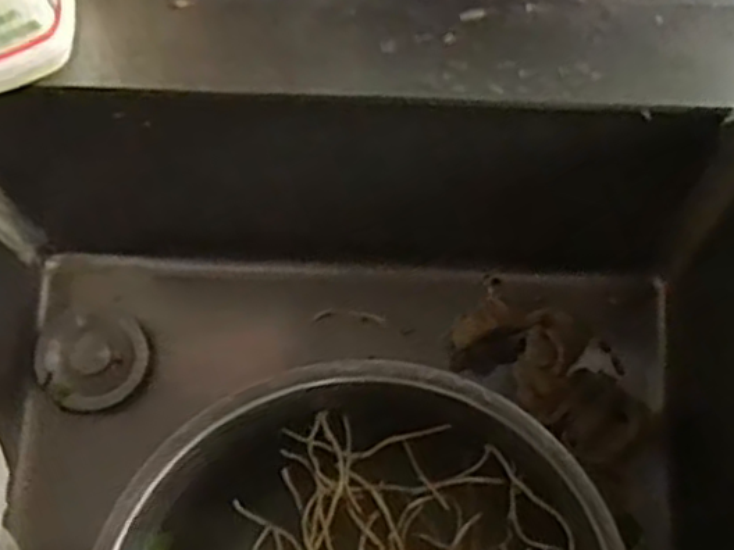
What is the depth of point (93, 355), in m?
0.68
